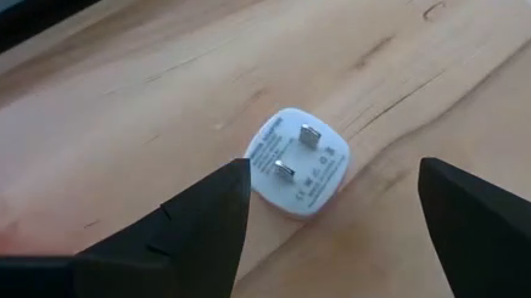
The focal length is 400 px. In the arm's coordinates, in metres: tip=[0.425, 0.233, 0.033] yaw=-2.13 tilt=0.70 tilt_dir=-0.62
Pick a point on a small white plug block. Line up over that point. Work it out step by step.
Small white plug block: at (297, 163)
Where the gripper would land: (333, 178)
Offset right in the picture ≈ -0.011 m
Offset up in the picture ≈ 0.005 m
Picture right, in the arm's axes = (cos(yaw), sin(yaw)) = (cos(-2.13), sin(-2.13)) = (-0.531, -0.848)
Picture up, in the arm's axes = (-sin(yaw), cos(yaw)) = (0.848, -0.531)
Move = offset right * picture right + offset up * picture up = -0.011 * (-0.531, -0.848) + 0.005 * (0.848, -0.531) = (0.010, 0.007) m
Target = tip + move = (0.425, 0.233) + (0.010, 0.007) = (0.435, 0.240) m
Distance to move = sqrt(0.010^2 + 0.007^2) = 0.012 m
Lined up before the move (within 0.02 m)? 0.012 < 0.02, so yes
